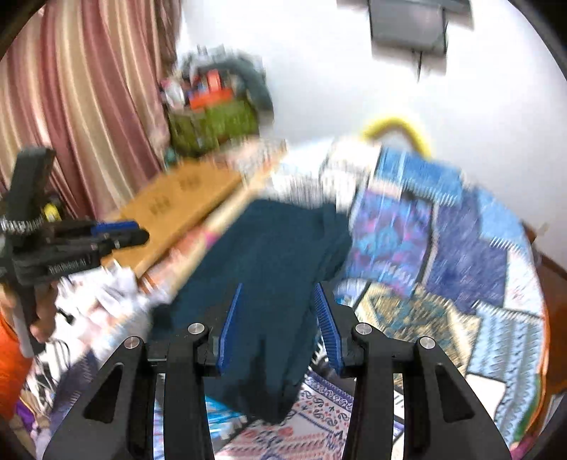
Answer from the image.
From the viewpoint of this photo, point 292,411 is 177 millimetres away.
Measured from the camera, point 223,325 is 80 millimetres away.
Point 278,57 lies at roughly 1068 millimetres from the camera.
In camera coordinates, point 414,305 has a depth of 258 millimetres.
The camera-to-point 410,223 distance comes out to 390 millimetres.
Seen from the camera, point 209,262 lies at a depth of 340 millimetres.
